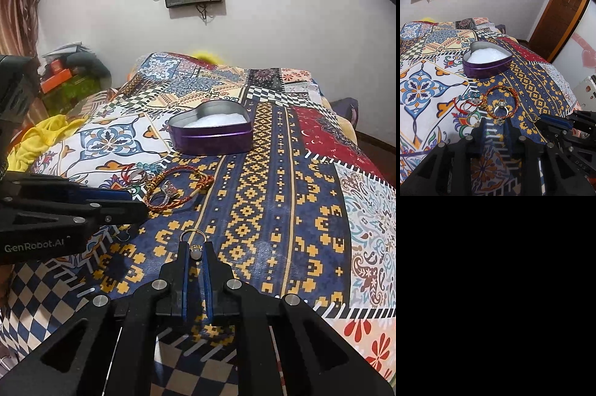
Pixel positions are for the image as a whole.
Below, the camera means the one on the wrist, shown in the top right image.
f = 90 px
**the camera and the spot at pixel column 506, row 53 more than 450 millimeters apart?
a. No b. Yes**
a. No

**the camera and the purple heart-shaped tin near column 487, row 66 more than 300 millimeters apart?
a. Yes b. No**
b. No

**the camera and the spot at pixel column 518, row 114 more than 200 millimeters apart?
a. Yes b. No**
b. No

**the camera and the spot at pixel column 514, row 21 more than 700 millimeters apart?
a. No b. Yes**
b. Yes

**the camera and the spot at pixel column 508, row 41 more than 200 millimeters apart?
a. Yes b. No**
a. Yes

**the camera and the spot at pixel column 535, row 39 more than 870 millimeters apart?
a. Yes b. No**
a. Yes

